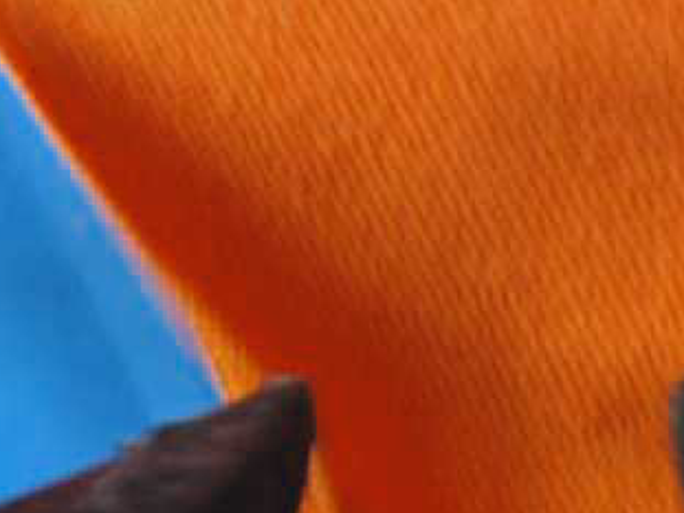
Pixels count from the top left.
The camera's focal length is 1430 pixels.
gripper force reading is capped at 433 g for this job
**Let me know the depth of the surface at (34, 80). Round it. Spell it out.**
Eight inches.

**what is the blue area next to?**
the orange cloth

**How far do you reckon the surface at (34, 80) is from the surface at (392, 258)? Round it. Spell it out.**
Two inches.

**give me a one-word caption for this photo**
fabric

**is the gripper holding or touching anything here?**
the dark fingertip looks to be right up against the orange cloth, but i can't tell if it's gripping it.

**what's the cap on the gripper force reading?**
the force reading is capped at 433 g.

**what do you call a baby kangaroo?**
a baby kangaroo is called a joey.

**What depth does the camera see the towel at pixel (590, 148) at? Round it. Spell it out.**
Eight inches.

**what is distance of the surface at (229, 232) to the camera
Round it. Spell it out.**
Eight inches.

